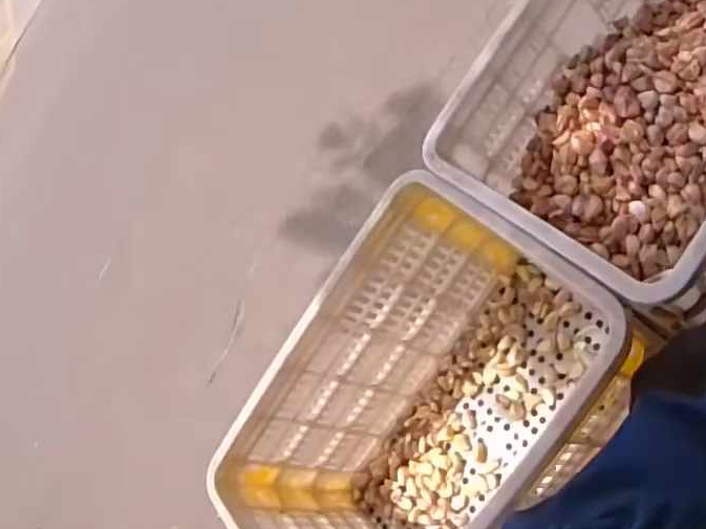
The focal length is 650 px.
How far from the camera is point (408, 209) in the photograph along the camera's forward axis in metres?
0.81

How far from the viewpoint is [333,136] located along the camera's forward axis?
4.733 ft

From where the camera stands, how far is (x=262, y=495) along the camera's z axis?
0.92 meters

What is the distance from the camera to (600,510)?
0.626 feet

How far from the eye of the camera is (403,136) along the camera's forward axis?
130.2 cm

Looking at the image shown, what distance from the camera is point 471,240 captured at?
93.6 cm

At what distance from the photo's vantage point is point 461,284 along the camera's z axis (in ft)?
3.15

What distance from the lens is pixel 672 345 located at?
1.700 ft
